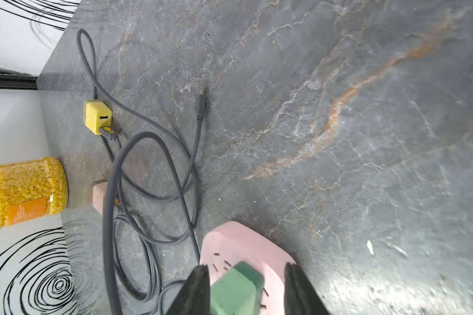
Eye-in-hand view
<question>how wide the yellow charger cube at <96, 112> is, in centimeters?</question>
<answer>Around 4.4 cm.</answer>
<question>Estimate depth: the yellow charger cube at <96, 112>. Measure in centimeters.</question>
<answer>Around 37.0 cm.</answer>
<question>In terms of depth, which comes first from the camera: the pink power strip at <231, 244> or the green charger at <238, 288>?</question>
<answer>The green charger.</answer>
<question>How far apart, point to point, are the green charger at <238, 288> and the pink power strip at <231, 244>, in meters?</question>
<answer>Around 0.038 m.</answer>
